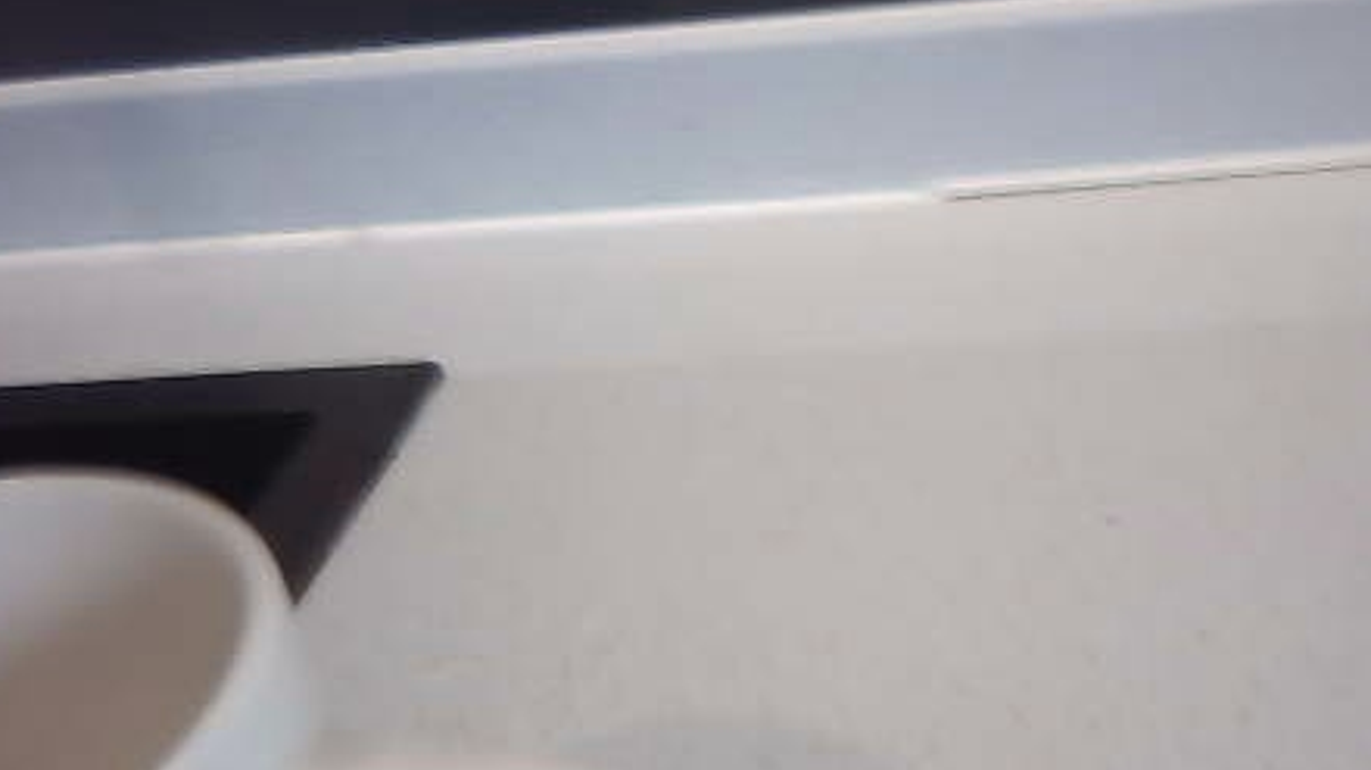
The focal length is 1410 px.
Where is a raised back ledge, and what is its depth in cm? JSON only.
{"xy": [1107, 67], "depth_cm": 43.9}
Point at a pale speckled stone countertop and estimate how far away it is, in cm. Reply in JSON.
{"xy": [1260, 643], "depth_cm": 26.3}
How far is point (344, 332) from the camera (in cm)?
41.6
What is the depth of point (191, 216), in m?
0.477
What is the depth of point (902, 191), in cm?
46.1
